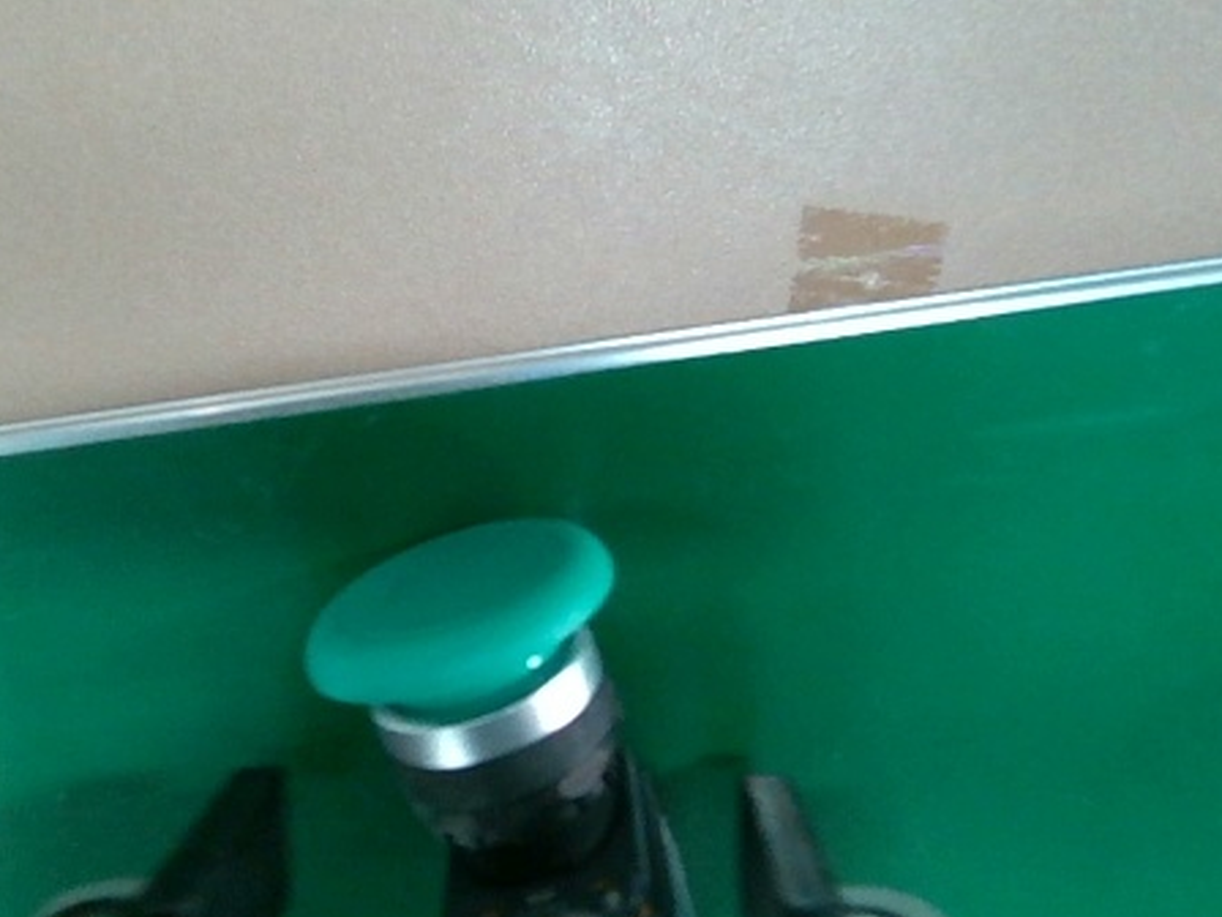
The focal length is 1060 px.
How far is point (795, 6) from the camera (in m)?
0.203
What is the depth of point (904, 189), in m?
0.209
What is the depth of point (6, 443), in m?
0.148
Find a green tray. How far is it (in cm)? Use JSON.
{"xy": [1056, 585], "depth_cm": 15.1}
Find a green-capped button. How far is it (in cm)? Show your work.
Pixel: (456, 626)
Edge pixels: (314, 686), (611, 562)
Apparent size = √((611 − 314)² + (686 − 562)²) = 322 px
Real size ≈ 4.2 cm
Distance = focal length × real size ÷ apparent size = 1060 × 4.2 ÷ 322 = 13.8 cm
